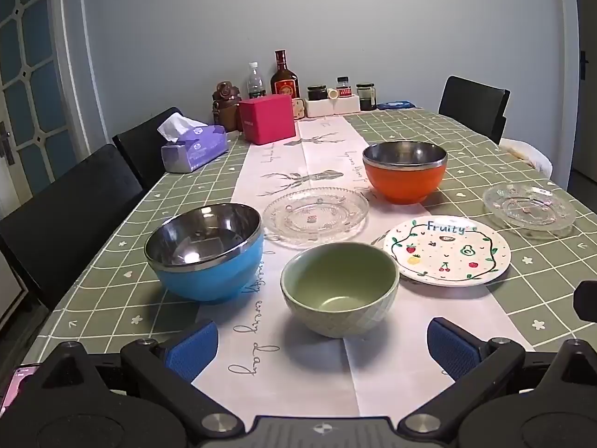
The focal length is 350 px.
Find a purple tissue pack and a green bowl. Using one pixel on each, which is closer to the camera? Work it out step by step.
Purple tissue pack: at (200, 144), depth ≈ 78.8 cm
Green bowl: at (339, 288), depth ≈ 33.1 cm
Compare the depths: 33.1 < 78.8
Closer to the camera: green bowl
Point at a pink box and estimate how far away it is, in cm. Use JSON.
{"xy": [267, 119], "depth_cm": 89.0}
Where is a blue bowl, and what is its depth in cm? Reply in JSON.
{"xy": [210, 234], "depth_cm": 38.4}
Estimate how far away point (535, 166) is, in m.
1.064
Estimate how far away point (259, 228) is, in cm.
33.9
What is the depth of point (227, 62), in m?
1.129
